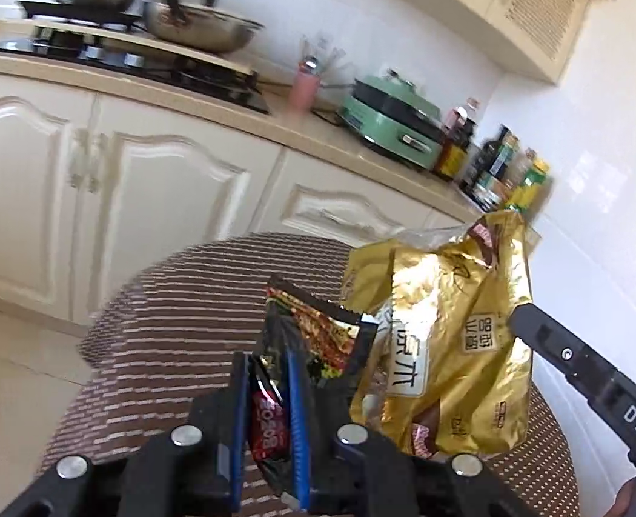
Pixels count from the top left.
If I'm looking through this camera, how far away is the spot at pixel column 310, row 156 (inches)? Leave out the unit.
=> 30.7
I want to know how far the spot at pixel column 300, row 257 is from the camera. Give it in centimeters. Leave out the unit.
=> 48.6
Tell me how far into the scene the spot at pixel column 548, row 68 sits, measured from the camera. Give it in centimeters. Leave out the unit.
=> 98.0
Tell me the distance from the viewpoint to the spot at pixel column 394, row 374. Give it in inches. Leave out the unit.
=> 6.8
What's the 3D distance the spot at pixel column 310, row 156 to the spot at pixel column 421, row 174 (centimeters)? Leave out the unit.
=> 39.7
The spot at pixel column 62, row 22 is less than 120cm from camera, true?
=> yes
